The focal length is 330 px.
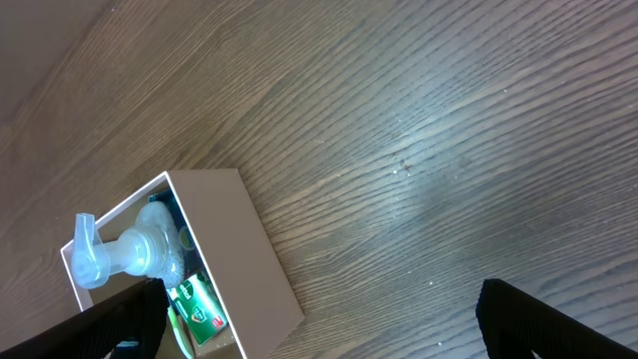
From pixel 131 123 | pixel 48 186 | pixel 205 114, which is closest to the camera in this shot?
pixel 205 114

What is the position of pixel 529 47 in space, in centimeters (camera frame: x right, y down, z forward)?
(17.5, -10.9, 26.9)

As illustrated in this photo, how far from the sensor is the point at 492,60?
280 millimetres

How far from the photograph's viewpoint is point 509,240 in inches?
11.02

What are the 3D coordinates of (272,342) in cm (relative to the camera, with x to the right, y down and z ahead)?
(-4.2, 14.8, 29.6)

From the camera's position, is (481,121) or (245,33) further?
(245,33)

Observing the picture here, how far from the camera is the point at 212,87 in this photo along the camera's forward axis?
398 mm

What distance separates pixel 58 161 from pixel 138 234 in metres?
0.371

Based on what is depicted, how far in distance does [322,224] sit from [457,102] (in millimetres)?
177

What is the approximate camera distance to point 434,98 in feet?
0.981

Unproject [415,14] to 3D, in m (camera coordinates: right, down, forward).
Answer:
(0.090, -0.154, 0.302)

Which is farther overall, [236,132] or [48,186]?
[48,186]

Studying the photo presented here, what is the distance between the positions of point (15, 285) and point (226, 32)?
0.605 metres

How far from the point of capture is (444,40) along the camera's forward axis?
294mm

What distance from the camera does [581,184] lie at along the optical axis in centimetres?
25.9

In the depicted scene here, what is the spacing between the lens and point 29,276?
566 millimetres

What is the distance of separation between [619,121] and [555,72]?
5.9cm

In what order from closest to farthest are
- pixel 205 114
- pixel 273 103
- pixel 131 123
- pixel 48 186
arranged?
1. pixel 273 103
2. pixel 205 114
3. pixel 131 123
4. pixel 48 186

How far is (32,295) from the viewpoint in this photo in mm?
564

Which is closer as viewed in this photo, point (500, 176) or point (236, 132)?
point (500, 176)

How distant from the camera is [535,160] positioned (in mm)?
270

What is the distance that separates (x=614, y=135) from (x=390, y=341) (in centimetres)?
26.0

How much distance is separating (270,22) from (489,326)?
0.363m
